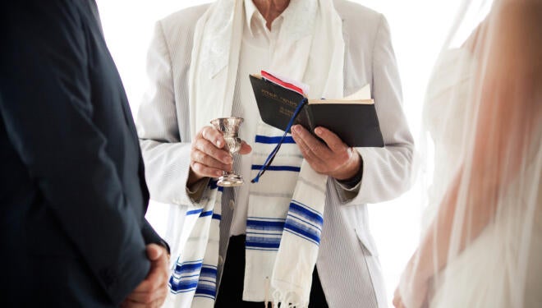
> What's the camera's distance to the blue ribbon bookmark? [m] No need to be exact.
1.8m
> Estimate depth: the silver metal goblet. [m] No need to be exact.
1.7m
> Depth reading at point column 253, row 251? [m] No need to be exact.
1.8m
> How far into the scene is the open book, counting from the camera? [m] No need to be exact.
1.7m
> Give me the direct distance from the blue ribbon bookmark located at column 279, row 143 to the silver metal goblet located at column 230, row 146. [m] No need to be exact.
0.1m
